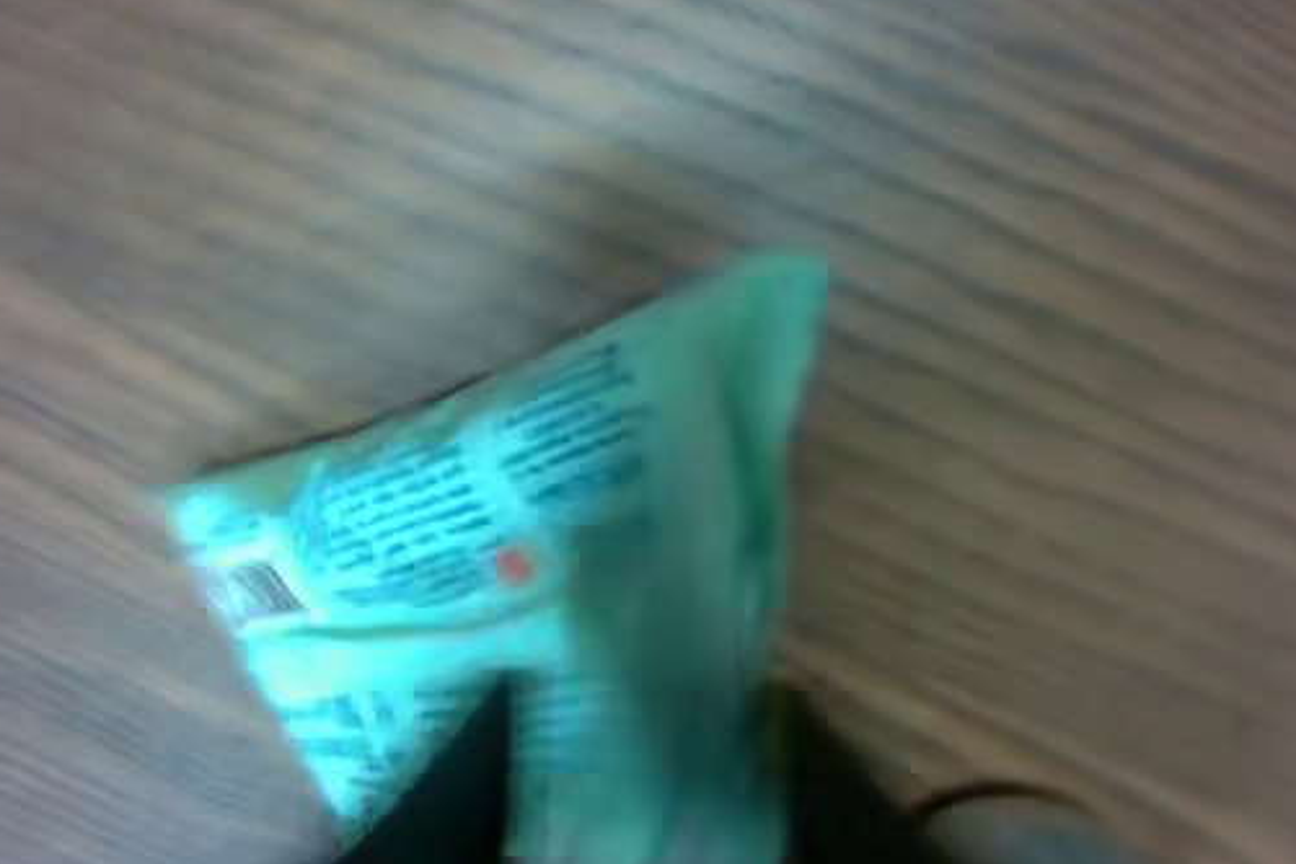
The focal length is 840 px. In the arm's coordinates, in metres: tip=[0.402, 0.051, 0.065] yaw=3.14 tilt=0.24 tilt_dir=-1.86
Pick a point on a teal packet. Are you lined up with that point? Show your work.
Teal packet: at (534, 531)
Where the gripper would land: (633, 523)
Offset right in the picture ≈ -0.019 m
Offset up in the picture ≈ -0.001 m
Picture right, in the arm's axes = (cos(yaw), sin(yaw)) = (cos(3.14), sin(3.14)) = (-1.000, 0.002)
Picture up, in the arm's axes = (-sin(yaw), cos(yaw)) = (-0.002, -1.000)
Move = offset right * picture right + offset up * picture up = -0.019 * (-1.000, 0.002) + (-0.001) * (-0.002, -1.000) = (0.019, 0.001) m
Goal = tip + move = (0.402, 0.051) + (0.019, 0.001) = (0.421, 0.052) m
Distance to move = sqrt(0.019^2 + 0.001^2) = 0.019 m
Lined up (within 0.02 m)? 0.019 < 0.02, so yes
